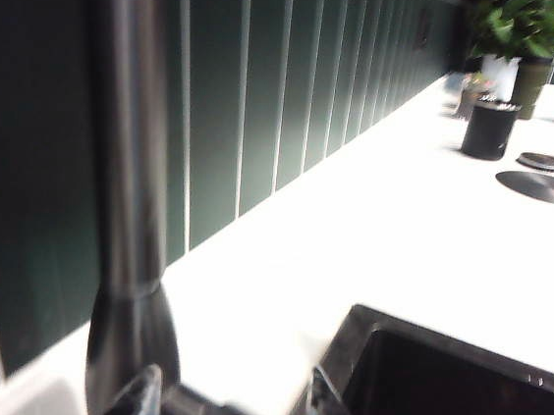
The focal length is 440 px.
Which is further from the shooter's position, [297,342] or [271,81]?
[271,81]

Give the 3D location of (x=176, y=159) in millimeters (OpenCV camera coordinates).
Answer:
(-71, -34, 315)

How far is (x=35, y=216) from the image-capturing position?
0.736ft

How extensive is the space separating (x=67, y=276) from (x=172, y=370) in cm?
10.4

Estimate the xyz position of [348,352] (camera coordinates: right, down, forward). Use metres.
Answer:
(0.056, 0.114, 0.352)

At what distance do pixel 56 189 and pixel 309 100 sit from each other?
0.336 m

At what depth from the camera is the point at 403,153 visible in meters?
0.868

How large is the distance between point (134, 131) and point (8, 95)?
0.087 metres

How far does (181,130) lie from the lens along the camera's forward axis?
310 millimetres

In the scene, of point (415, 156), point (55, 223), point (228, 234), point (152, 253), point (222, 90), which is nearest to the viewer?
point (152, 253)

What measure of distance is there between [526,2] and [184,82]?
1350 millimetres

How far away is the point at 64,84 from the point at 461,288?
0.401m

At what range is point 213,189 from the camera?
0.373m

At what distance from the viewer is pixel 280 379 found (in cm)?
32.9

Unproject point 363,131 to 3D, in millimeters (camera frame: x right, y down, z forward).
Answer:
(151, -131, 773)

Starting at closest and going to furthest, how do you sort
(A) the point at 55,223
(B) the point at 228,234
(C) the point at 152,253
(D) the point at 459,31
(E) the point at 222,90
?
(C) the point at 152,253, (A) the point at 55,223, (E) the point at 222,90, (B) the point at 228,234, (D) the point at 459,31

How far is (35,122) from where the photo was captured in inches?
8.20

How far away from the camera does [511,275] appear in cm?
48.8

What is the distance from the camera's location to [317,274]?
0.460 meters

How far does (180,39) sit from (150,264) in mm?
173

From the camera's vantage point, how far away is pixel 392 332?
37.9 cm

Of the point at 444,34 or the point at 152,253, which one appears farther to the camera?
the point at 444,34
